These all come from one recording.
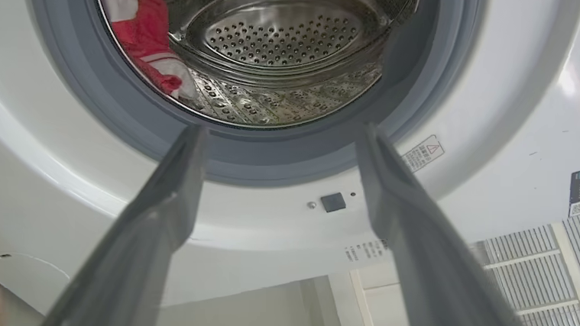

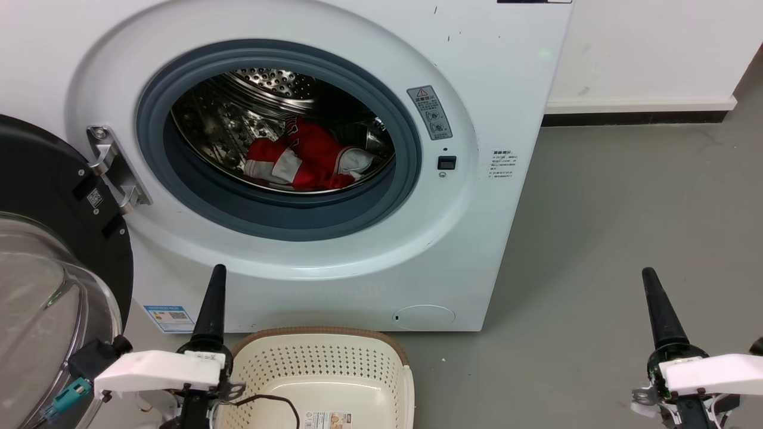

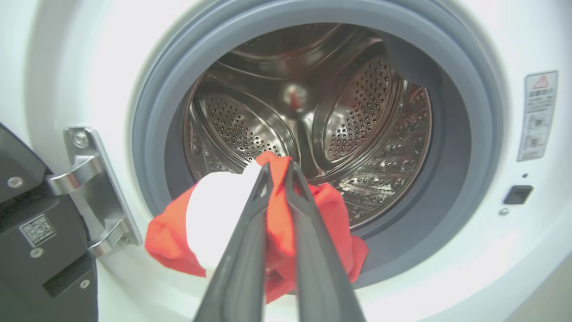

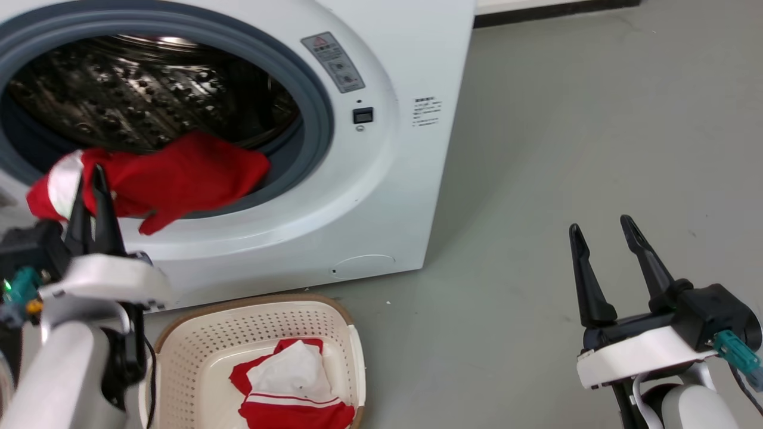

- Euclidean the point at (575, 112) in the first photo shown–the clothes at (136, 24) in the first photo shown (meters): 0.468
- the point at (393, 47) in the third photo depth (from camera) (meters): 0.185
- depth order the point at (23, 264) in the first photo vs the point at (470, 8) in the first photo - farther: point at (23, 264) in the first photo
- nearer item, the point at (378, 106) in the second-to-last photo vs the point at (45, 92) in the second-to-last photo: point at (45, 92) in the second-to-last photo
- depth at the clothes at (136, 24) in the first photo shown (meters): 0.444
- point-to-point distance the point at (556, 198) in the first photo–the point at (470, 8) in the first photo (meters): 0.224
